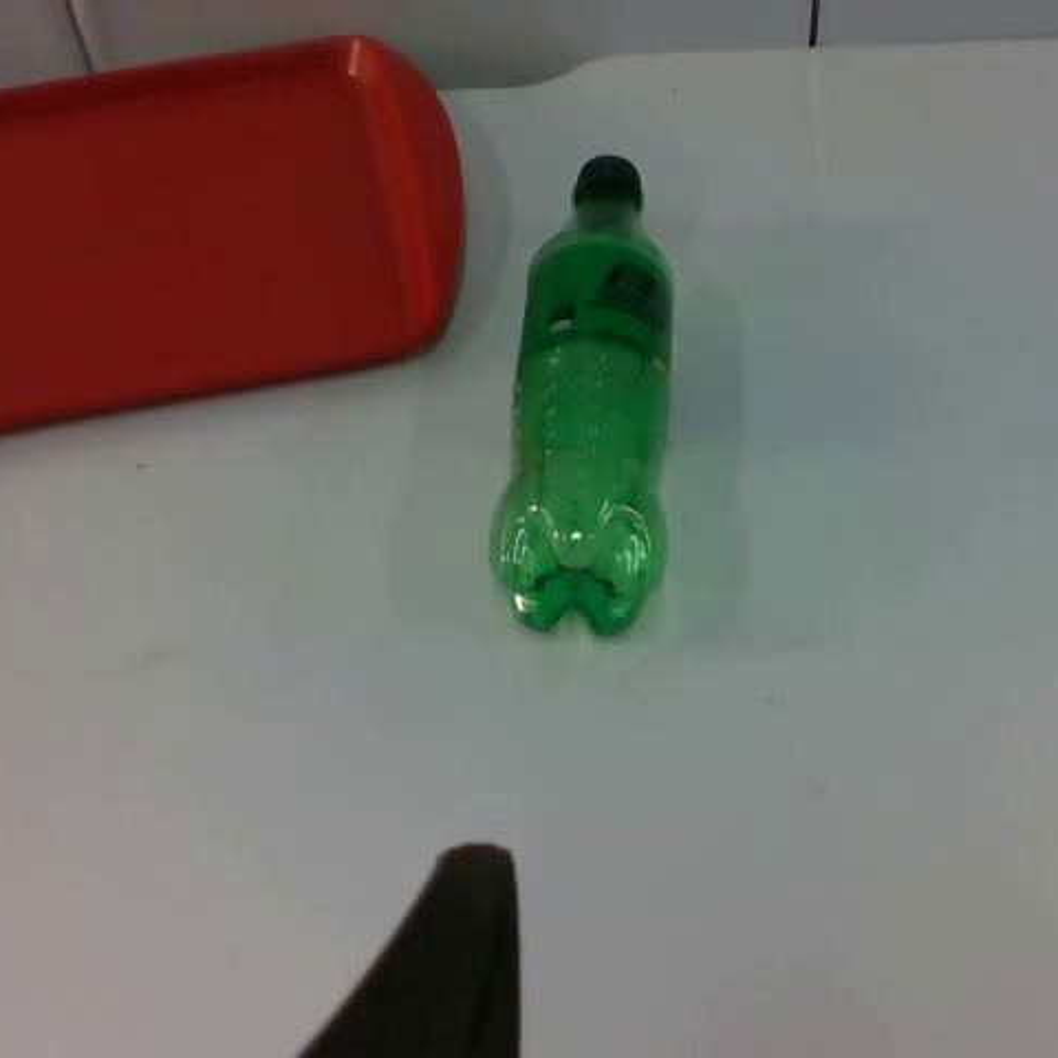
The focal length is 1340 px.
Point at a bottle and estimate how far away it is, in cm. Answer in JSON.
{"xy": [580, 523], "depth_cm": 45.4}
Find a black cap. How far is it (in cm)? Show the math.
Position in the image: (609, 177)
Opposite edges: (578, 180), (640, 182)
Size in pixels = √((640 − 578)² + (182 − 180)²) = 62 px
True size ≈ 2.7 cm
Depth = focal length × true size / size in pixels = 1340 × 2.7 / 62 = 58.4 cm
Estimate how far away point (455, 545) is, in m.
0.517
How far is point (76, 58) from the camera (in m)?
0.748
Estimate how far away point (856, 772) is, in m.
0.444
